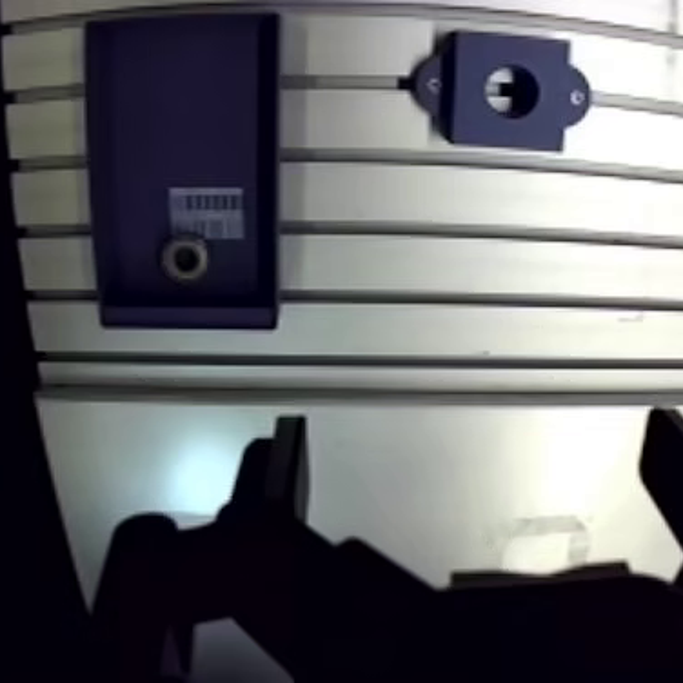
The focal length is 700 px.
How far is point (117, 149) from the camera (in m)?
0.438
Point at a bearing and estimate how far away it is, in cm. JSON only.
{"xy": [188, 257], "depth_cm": 46.8}
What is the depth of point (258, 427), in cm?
52.1
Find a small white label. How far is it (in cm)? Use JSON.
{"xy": [209, 206], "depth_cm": 45.6}
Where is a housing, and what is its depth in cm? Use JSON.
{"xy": [551, 95], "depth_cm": 41.3}
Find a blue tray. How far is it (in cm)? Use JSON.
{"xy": [180, 111], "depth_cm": 42.9}
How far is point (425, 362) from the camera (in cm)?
51.8
